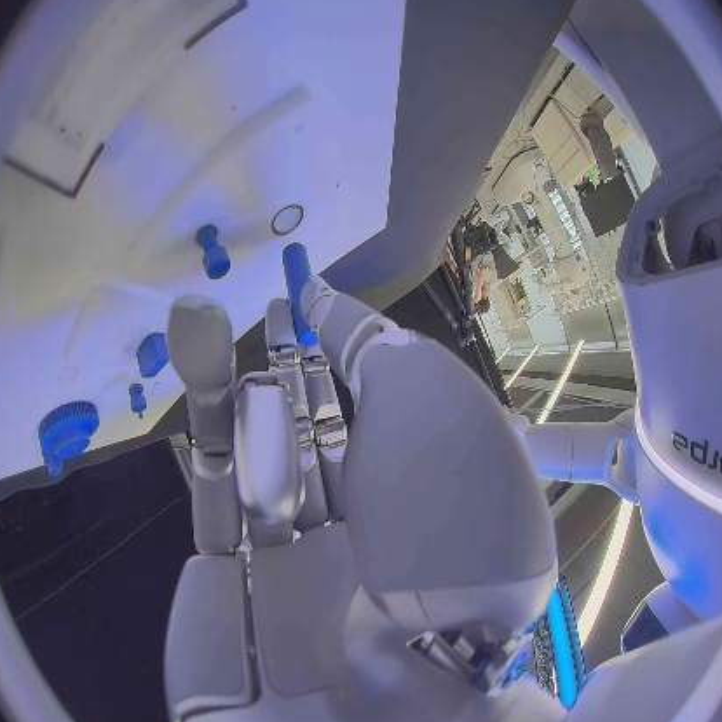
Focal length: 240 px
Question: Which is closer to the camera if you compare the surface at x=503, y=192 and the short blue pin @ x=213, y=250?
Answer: the short blue pin @ x=213, y=250

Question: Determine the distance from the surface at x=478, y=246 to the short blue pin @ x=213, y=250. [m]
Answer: 3.019 meters

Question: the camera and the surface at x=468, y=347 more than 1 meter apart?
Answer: no

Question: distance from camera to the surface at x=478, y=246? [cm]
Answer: 251.1 centimeters

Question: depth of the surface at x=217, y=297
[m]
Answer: 0.156 meters

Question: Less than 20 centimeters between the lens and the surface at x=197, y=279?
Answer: yes

